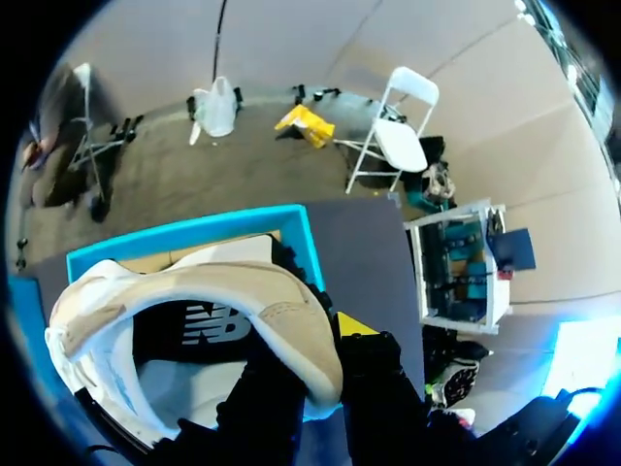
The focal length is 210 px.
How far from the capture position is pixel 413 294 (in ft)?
1.619

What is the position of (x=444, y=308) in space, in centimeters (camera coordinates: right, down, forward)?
(84.7, 48.9, 120.2)

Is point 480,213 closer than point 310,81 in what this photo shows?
Yes

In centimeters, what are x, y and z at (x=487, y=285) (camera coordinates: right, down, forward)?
(95.1, 27.5, 89.0)

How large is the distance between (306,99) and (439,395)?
7.998ft

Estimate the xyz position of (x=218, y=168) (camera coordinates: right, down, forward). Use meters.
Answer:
(-0.632, -0.420, 1.055)

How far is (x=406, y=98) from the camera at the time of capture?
152.9cm

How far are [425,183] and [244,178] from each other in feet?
4.387

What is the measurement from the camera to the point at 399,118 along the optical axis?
1.687m

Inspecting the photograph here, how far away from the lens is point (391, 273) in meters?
0.472

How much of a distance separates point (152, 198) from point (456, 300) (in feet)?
6.634

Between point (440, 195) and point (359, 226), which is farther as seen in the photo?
point (440, 195)

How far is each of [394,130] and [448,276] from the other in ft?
3.336

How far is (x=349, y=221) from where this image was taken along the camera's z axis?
0.448m

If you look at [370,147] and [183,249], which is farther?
[370,147]

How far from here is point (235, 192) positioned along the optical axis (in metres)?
1.080

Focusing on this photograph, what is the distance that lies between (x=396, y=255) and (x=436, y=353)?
4.307 ft

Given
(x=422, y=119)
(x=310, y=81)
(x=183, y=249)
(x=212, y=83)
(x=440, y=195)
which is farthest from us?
(x=422, y=119)

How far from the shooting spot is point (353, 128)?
5.063ft

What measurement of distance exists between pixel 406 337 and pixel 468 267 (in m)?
0.926

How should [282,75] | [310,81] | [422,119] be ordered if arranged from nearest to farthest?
[282,75]
[310,81]
[422,119]

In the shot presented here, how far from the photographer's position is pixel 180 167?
3.128 ft

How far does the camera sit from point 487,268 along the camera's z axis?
0.898m
